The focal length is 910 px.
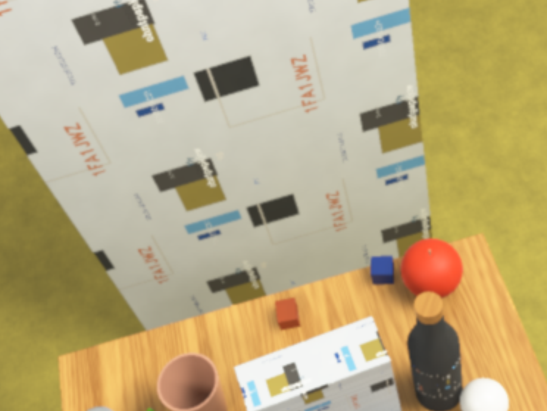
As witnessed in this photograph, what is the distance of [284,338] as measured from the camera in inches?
48.84

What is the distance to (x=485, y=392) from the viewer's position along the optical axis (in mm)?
1085

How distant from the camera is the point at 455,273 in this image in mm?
1181

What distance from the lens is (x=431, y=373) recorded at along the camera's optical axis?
3.427 feet

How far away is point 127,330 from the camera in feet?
6.868

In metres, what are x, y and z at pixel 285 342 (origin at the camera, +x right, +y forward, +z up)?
(0.017, 1.236, -0.185)

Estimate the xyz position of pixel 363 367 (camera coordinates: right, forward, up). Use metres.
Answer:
(0.097, 0.981, -0.174)

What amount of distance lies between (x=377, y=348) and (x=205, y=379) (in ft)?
0.947

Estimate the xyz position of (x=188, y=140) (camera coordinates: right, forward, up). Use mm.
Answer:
(-141, 1521, 108)

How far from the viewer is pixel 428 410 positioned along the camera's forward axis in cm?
114.5

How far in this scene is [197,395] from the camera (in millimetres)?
1211

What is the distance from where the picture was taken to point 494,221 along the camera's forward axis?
206.5 cm

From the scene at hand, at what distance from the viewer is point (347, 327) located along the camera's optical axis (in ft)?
3.318
